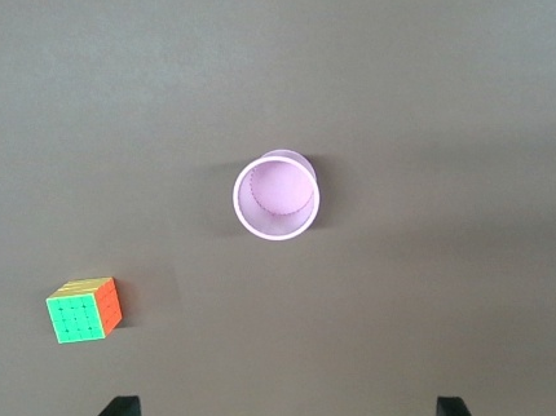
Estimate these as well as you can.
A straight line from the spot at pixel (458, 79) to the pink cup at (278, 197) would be 250mm long.
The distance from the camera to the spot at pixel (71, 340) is 629mm.
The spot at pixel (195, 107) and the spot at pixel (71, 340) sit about 323mm from each other.
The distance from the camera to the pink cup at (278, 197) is 606mm.
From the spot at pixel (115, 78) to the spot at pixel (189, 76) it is 86mm.
